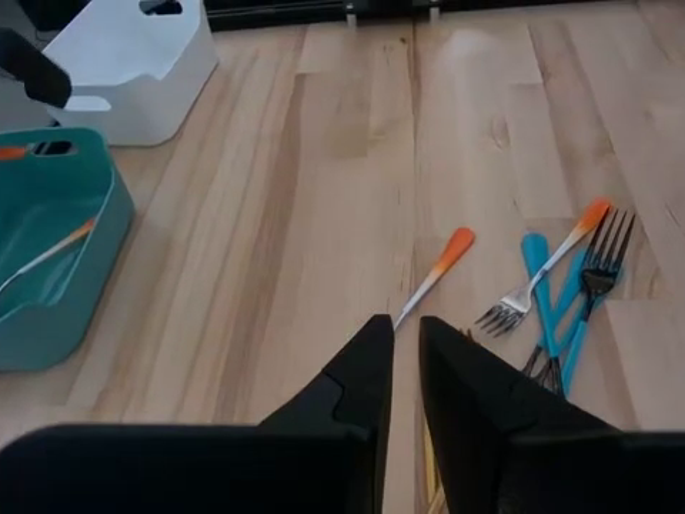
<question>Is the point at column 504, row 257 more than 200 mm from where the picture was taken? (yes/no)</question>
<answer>Yes</answer>
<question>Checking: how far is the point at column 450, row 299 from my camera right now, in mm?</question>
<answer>347 mm</answer>
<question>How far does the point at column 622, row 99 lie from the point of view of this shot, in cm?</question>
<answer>45.0 cm</answer>
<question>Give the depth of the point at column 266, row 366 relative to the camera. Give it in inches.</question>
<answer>13.3 in</answer>
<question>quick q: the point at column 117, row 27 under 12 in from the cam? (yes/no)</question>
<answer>No</answer>
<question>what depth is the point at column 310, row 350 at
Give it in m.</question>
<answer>0.340 m</answer>
